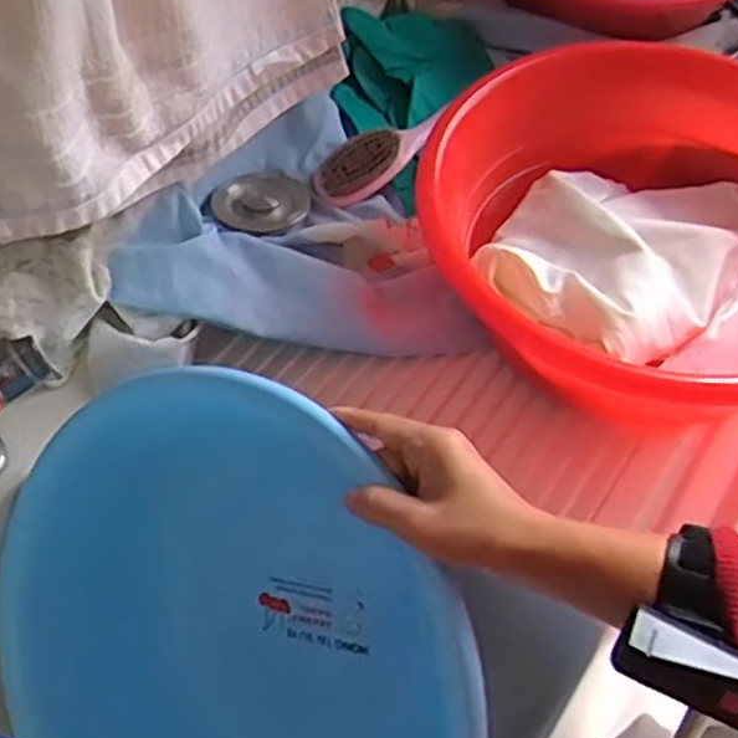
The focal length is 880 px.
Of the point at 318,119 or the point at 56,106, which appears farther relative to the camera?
the point at 318,119

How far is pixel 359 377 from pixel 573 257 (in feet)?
0.62

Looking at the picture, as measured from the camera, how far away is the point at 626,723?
0.51 m

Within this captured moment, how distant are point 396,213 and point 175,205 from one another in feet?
0.67

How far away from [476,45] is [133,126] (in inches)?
17.53

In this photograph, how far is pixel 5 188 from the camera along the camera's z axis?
0.48 m

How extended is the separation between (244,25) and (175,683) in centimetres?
48.5

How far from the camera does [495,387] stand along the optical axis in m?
0.68

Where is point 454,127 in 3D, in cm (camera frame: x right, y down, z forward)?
(6.3, -17.8, 63.8)

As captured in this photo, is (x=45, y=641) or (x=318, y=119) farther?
(x=318, y=119)

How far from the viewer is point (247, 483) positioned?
64.0 centimetres

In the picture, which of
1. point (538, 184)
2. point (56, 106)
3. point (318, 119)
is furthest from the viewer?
point (318, 119)

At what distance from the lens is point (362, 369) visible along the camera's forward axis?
2.237ft

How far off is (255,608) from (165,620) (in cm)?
6.7

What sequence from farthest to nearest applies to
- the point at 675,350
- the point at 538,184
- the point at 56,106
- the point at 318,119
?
the point at 318,119 → the point at 538,184 → the point at 675,350 → the point at 56,106

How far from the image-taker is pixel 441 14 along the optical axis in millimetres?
873

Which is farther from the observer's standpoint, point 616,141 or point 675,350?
point 616,141

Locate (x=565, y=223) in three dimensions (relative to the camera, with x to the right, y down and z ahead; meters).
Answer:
(0.157, -0.116, 0.690)

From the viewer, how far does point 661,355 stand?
2.038 ft

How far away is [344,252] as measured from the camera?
29.09 inches

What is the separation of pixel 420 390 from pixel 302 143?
0.26 m

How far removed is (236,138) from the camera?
2.242 ft

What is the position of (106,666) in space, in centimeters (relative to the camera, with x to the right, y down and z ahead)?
(-19.5, 22.1, 67.1)
